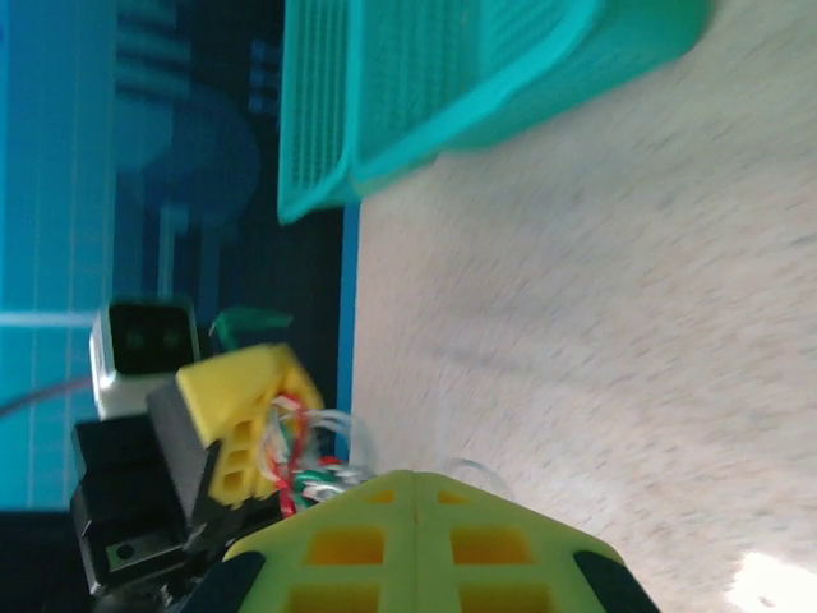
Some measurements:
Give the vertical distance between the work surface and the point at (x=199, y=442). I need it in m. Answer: Approximately 0.223 m
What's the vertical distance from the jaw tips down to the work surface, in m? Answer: Approximately 0.194 m
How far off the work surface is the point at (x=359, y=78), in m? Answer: Approximately 0.105 m
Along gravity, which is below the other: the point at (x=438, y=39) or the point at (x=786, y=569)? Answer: The point at (x=786, y=569)
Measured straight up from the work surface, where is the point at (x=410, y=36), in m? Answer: Approximately 0.066 m
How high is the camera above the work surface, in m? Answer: Approximately 0.238 m
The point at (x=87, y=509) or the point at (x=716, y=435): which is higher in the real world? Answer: The point at (x=87, y=509)
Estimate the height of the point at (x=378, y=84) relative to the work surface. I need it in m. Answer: Approximately 0.090 m
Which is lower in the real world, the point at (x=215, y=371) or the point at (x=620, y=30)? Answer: The point at (x=620, y=30)
